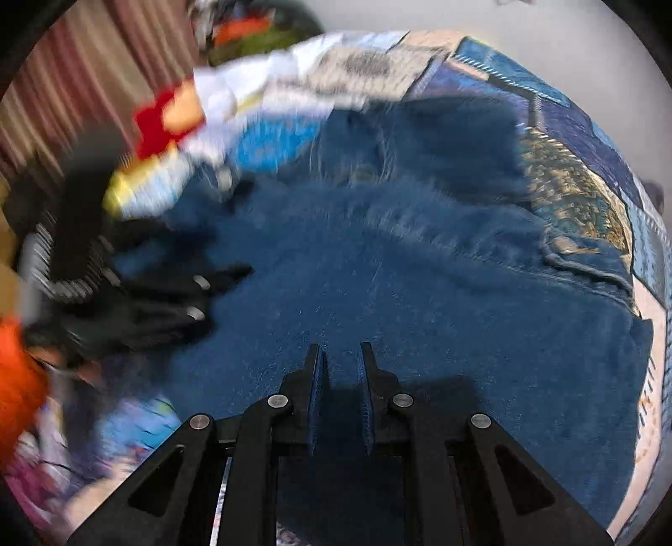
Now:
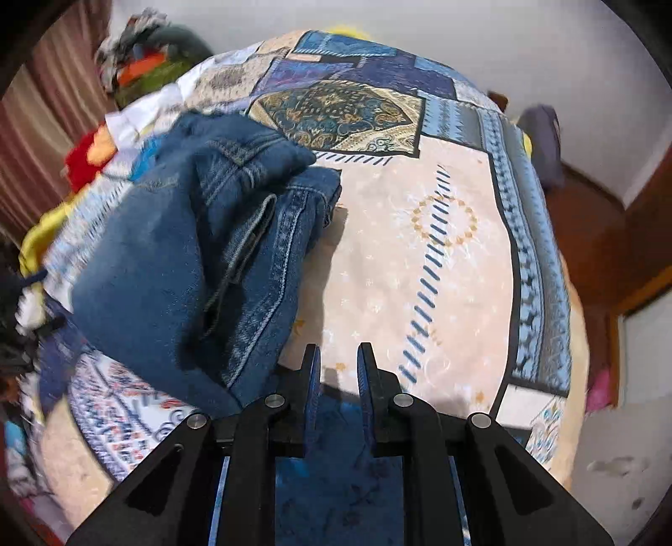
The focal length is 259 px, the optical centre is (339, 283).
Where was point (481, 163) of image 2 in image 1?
[664, 328]
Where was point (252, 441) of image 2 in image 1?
on the gripper
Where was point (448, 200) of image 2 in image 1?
[650, 405]
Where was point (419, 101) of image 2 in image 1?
[624, 208]
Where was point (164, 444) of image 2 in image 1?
on the gripper
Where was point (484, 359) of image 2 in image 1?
out of view
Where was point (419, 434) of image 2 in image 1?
on the gripper
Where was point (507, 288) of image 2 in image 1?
out of view
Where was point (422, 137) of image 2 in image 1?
[636, 280]
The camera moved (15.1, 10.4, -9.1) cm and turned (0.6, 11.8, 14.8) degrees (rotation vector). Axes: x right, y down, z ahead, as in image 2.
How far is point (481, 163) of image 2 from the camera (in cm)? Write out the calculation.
In image 1: (664, 328)
Lens distortion: too large to triangulate
Depth by eye ≈ 24.7 cm
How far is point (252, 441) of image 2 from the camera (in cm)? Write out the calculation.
In image 1: it moves with the camera, so can't triangulate
Depth by eye ≈ 5.7 cm
